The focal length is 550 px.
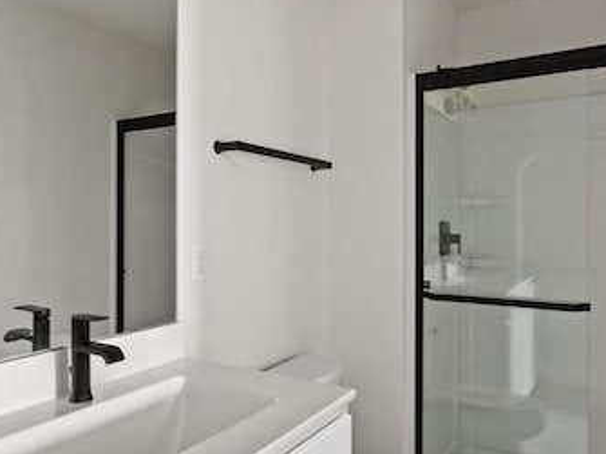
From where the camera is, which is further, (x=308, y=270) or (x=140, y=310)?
(x=308, y=270)

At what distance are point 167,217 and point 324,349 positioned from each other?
1.06 metres

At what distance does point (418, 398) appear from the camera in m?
2.21

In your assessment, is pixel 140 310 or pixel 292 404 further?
pixel 140 310

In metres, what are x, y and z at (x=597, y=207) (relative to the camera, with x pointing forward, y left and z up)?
(2.49, -1.29, 0.09)

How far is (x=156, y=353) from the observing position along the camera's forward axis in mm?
1421

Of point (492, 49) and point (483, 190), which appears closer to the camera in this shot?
point (483, 190)

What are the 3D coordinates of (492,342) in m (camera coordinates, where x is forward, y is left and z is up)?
(2.28, -0.77, -0.47)

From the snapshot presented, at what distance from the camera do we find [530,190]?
2.21 m

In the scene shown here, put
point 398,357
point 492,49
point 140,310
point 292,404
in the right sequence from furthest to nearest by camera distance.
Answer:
point 492,49 > point 398,357 > point 140,310 > point 292,404

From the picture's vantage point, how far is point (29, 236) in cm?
116

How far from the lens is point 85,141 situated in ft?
4.23

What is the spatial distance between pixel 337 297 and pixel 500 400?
80cm

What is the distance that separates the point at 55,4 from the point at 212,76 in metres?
0.50

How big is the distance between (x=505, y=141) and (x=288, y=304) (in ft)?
3.54

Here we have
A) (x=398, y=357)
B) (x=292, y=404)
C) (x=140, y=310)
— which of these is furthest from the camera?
(x=398, y=357)

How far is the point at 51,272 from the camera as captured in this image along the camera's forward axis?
1.21m

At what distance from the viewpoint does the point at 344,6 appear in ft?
7.47

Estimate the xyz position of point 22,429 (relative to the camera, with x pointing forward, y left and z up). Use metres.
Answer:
(0.95, 0.49, -0.35)

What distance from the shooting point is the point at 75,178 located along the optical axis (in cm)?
126

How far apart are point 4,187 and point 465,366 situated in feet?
6.29

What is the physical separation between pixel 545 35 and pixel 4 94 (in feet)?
8.37

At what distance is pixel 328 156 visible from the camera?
7.52ft
